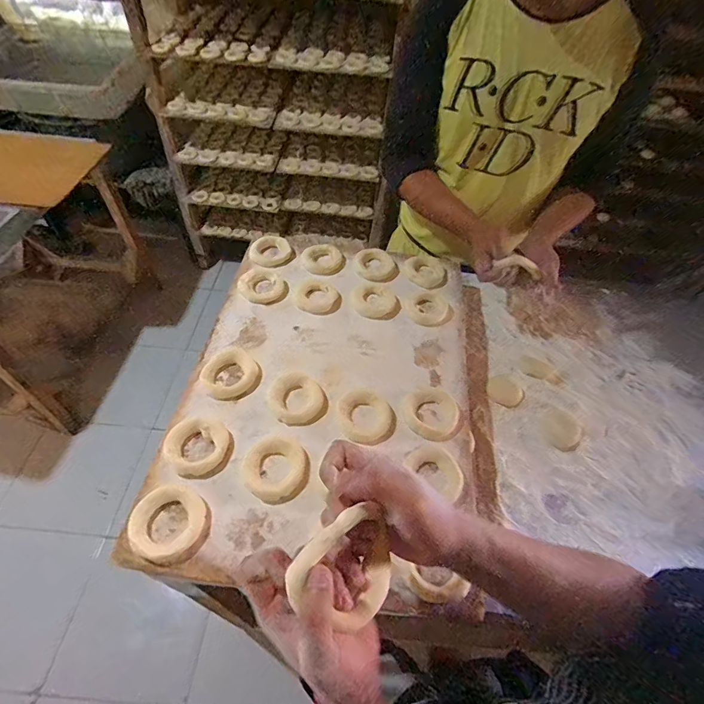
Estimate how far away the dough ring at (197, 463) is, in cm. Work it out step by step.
Edges: (160, 449), (233, 449)
Actual size ≈ 9.7 cm
Size in pixels = 233 - 160 = 73 px
Focal length ≈ 390 px
Depth = focal length × actual size / size in pixels = 390 × 9.7 / 73 = 51.8 cm
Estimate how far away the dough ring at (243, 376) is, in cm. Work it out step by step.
Edges: (208, 392), (254, 360)
Actual size ≈ 8.5 cm
Size in pixels = √((254 - 208)² + (392 - 360)²) = 56 px
Depth = focal length × actual size / size in pixels = 390 × 8.5 / 56 = 59.2 cm
